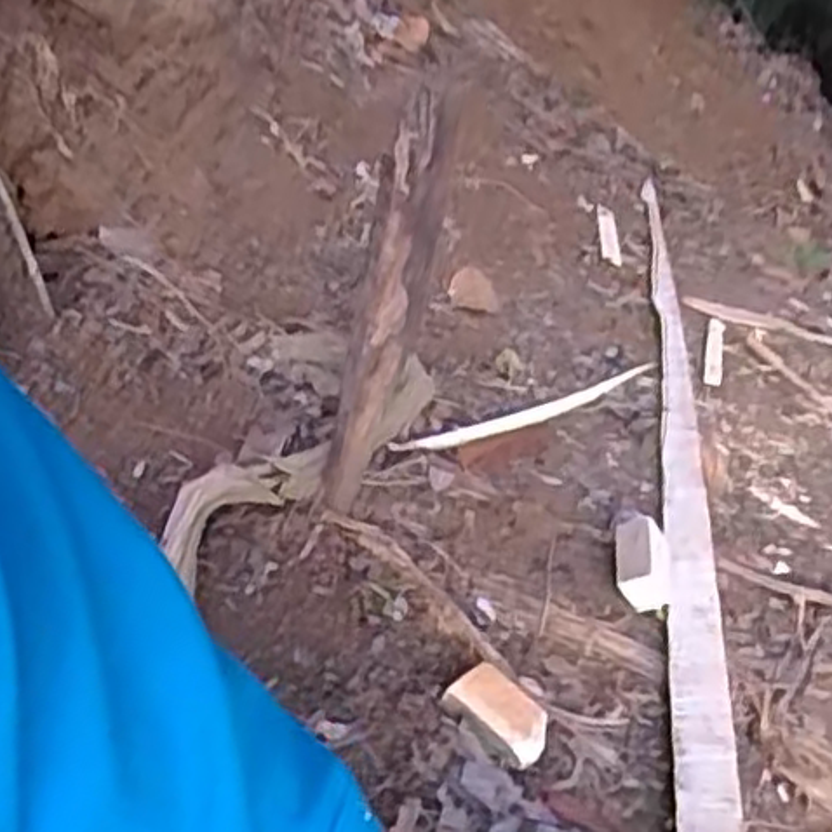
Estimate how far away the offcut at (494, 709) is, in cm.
83.2
